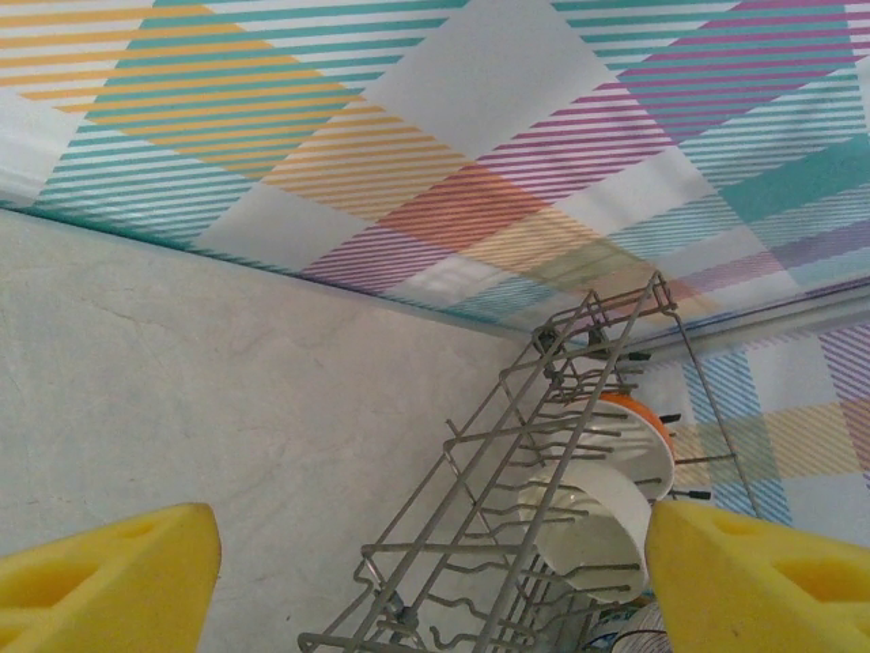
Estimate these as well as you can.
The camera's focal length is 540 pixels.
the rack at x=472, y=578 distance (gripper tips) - 16 inches
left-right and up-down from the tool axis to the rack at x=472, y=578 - right by 2 inches, then down by 13 inches
